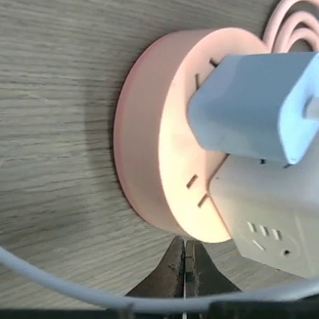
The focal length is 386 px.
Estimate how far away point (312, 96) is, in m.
0.142
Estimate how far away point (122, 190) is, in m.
0.174
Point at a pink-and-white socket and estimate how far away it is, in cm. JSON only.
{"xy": [148, 133], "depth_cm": 14.9}
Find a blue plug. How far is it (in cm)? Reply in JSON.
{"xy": [258, 109], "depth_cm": 13.3}
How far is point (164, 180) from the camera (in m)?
0.152
